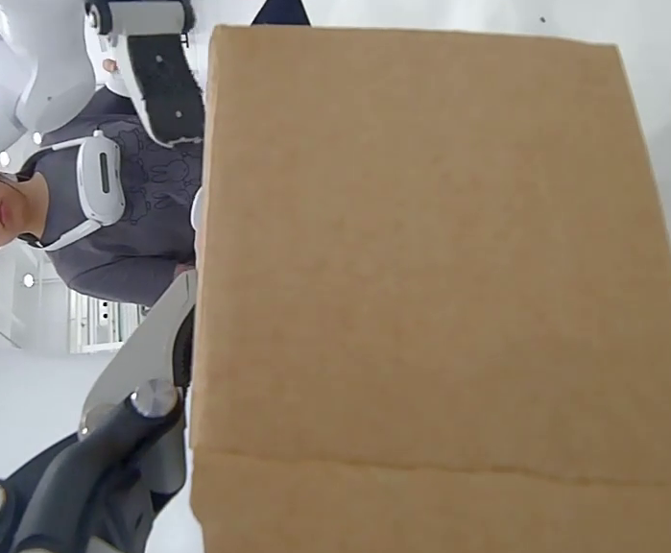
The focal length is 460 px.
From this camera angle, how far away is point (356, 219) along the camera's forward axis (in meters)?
0.075

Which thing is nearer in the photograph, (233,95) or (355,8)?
(233,95)

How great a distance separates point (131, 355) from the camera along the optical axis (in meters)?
0.088

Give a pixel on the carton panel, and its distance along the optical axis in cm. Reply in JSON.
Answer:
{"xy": [439, 357], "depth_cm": 6.6}

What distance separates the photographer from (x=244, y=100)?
0.079m

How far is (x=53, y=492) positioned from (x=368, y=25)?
333mm

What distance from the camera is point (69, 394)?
35.7cm

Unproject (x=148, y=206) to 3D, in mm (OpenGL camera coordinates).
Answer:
(-347, 133, -796)

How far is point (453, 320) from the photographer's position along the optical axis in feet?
0.228

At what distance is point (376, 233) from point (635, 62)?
130 millimetres

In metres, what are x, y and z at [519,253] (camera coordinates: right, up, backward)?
(0.028, 0.004, -0.077)

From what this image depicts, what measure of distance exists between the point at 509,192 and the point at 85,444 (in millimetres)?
80

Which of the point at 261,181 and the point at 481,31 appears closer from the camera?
the point at 261,181

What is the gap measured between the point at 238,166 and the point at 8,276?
4.840 metres

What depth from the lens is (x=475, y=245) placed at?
76 mm

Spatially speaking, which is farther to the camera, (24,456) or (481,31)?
(24,456)

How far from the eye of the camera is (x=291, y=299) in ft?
0.219

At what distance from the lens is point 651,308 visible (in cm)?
7.3
